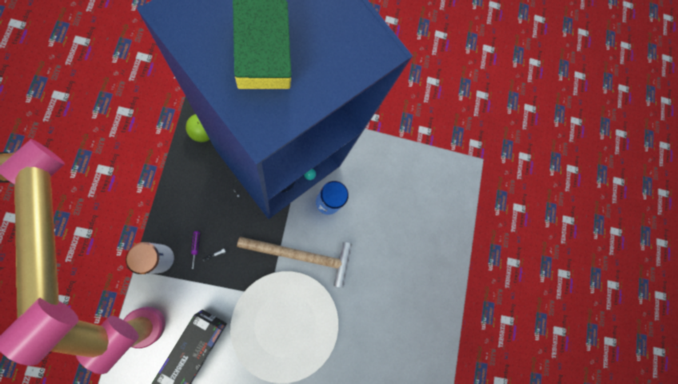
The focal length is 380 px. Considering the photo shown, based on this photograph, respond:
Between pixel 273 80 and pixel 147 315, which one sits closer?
pixel 273 80

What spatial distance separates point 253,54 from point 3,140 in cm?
188.3

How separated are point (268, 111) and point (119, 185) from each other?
1580 millimetres

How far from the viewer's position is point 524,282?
6.361ft

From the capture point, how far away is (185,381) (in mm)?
788

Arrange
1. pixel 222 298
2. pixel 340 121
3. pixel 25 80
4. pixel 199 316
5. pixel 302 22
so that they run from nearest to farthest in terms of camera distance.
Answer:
pixel 302 22
pixel 340 121
pixel 199 316
pixel 222 298
pixel 25 80

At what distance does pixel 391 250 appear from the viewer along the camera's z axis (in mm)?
999

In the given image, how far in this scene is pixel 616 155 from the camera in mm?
2159

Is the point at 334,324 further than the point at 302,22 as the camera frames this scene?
Yes

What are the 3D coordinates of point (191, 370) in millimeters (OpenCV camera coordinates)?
(-306, 370, 793)

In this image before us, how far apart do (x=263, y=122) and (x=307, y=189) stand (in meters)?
0.56

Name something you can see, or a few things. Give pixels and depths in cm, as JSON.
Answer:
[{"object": "can", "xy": [332, 198], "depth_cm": 87.4}, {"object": "sponge", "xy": [261, 44], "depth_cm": 40.6}, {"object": "screwdriver", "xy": [195, 245], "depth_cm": 91.0}]

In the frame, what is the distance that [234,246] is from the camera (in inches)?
36.91

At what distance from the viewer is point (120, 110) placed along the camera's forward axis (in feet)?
5.83

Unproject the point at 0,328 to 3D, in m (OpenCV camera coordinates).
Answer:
(-1.376, 0.554, 1.551)

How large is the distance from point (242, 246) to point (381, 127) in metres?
1.23

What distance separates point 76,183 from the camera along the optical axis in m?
1.69

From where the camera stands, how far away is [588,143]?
2.15 m
